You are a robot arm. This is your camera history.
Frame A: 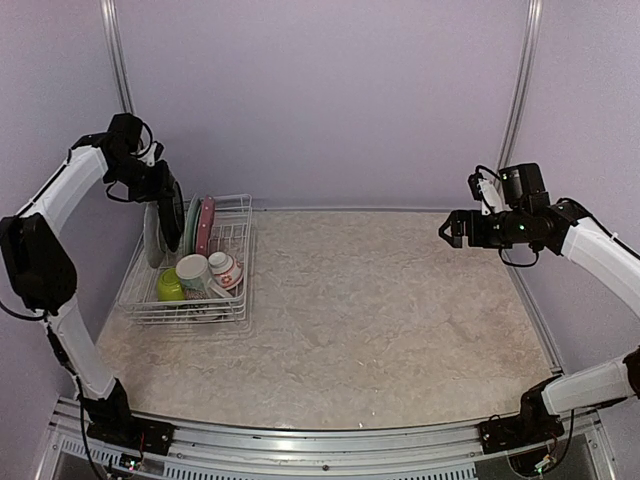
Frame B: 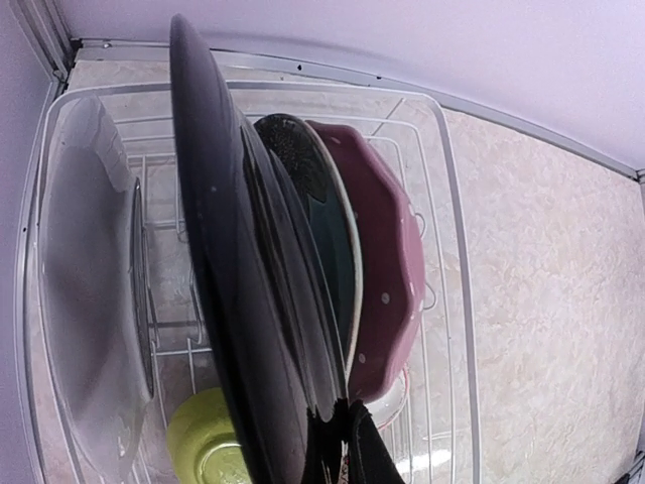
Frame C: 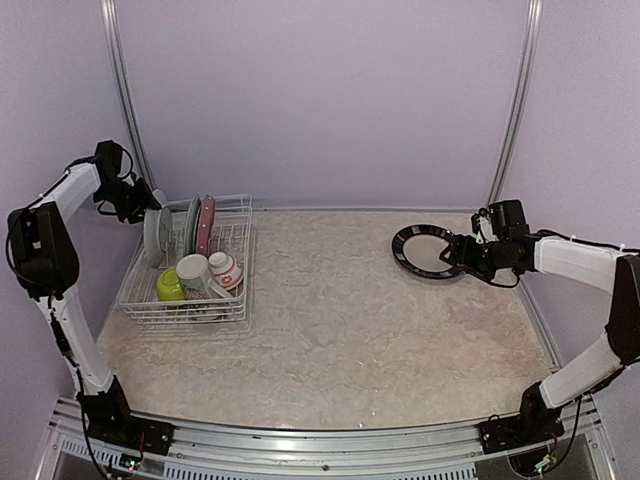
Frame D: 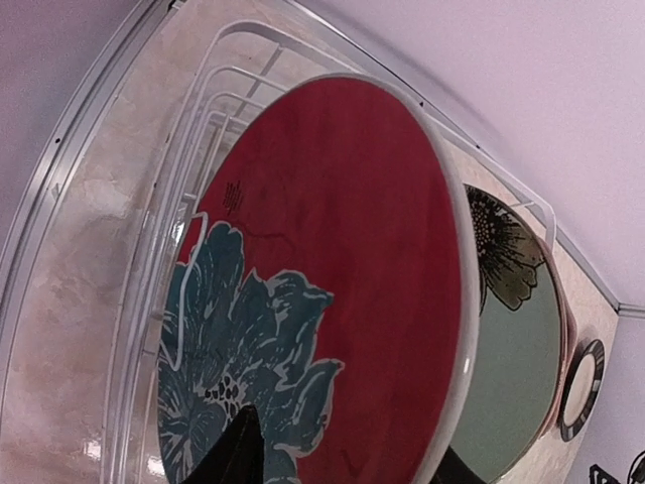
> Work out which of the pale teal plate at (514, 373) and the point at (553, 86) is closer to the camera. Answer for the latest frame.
the pale teal plate at (514, 373)
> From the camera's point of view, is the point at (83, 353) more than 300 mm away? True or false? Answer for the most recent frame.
false
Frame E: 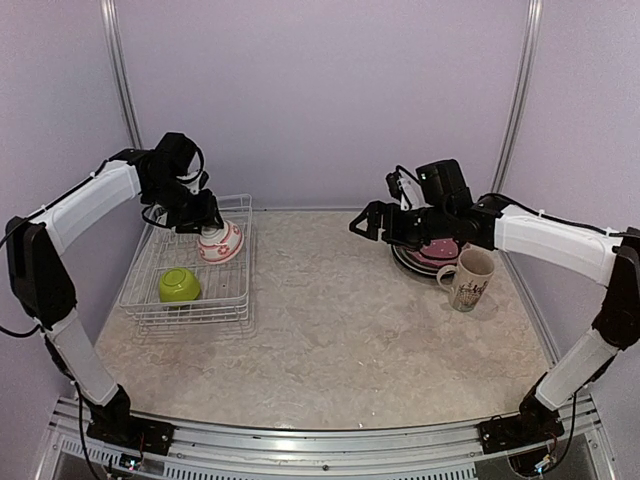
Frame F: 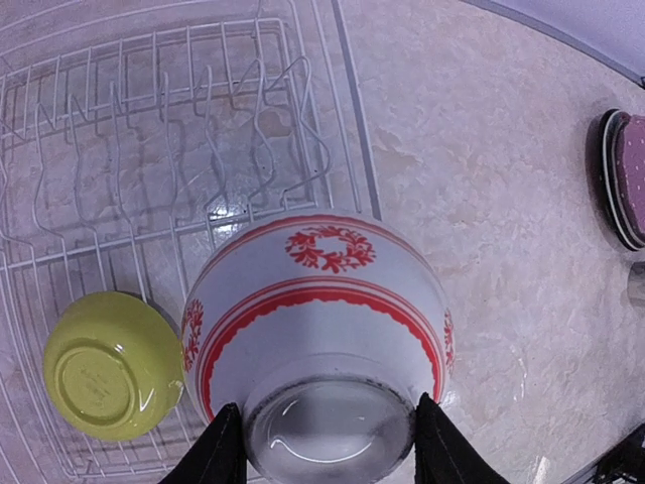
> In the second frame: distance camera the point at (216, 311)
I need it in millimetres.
about 54 mm
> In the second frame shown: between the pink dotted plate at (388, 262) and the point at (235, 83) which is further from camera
the point at (235, 83)
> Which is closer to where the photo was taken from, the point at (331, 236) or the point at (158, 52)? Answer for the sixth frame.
the point at (331, 236)
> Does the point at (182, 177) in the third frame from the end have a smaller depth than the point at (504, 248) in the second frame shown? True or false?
true
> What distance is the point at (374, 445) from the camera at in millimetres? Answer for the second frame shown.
about 72 mm
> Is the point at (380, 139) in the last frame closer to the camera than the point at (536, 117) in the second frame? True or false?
true
